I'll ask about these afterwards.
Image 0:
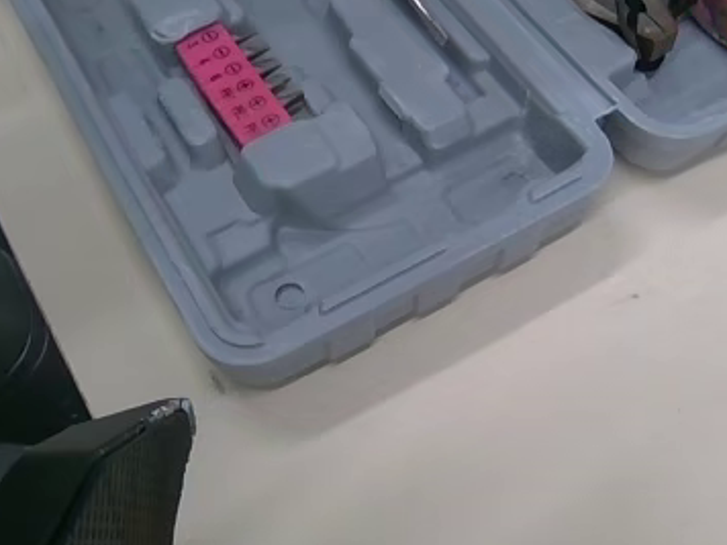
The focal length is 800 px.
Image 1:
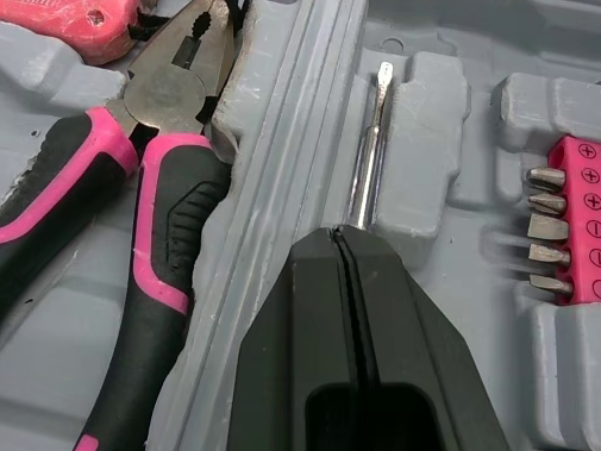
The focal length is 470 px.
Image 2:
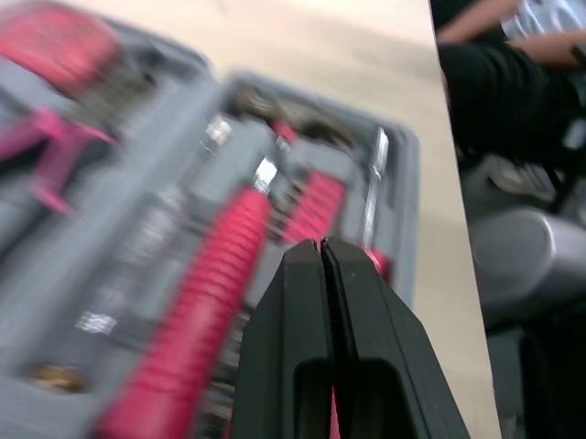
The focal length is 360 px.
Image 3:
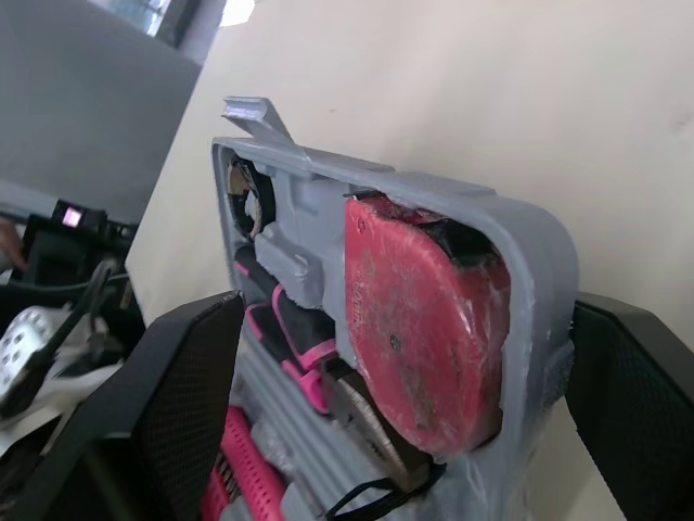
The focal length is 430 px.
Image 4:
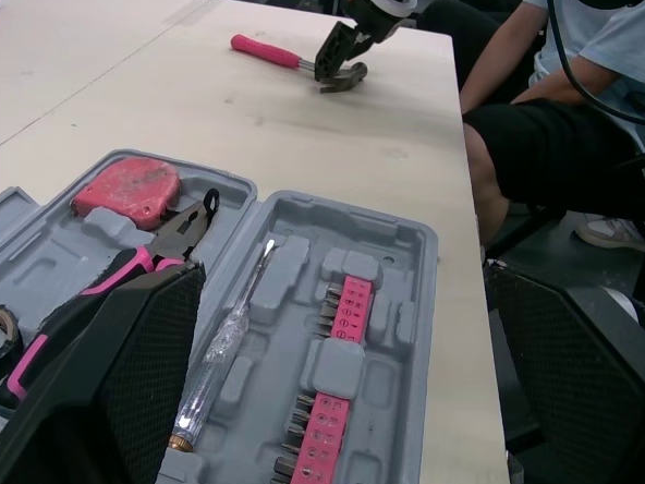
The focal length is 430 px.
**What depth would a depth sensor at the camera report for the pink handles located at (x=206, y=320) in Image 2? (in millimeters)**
113 mm.

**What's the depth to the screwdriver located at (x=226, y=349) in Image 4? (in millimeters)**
214 mm.

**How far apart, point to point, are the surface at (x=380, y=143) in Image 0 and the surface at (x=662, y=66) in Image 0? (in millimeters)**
90 mm.

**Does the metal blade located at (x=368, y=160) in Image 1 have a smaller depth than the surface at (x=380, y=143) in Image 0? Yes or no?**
Yes.

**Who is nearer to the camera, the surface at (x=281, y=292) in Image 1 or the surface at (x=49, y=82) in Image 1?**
The surface at (x=281, y=292) in Image 1.

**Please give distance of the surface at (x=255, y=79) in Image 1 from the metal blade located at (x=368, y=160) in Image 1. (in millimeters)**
41 mm.

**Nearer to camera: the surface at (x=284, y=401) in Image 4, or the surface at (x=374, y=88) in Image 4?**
The surface at (x=284, y=401) in Image 4.

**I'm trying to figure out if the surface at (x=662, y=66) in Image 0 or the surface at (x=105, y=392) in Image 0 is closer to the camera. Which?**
The surface at (x=105, y=392) in Image 0.

